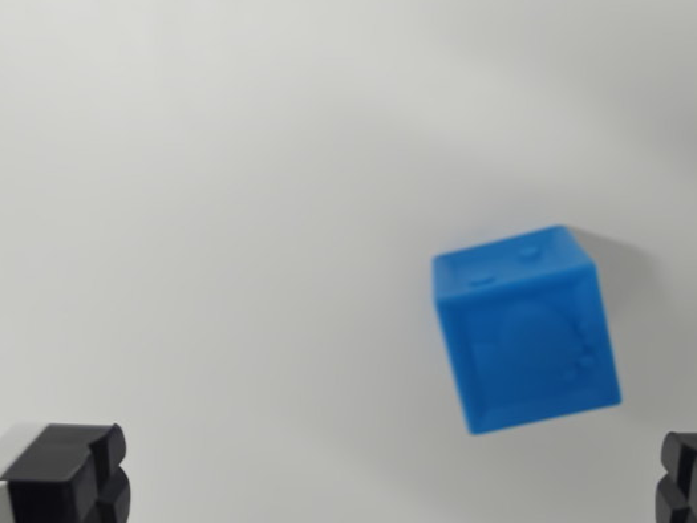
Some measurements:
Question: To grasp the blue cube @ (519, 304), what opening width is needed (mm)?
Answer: Around 53 millimeters across.

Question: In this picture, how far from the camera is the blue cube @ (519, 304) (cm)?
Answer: 22.3 centimeters.

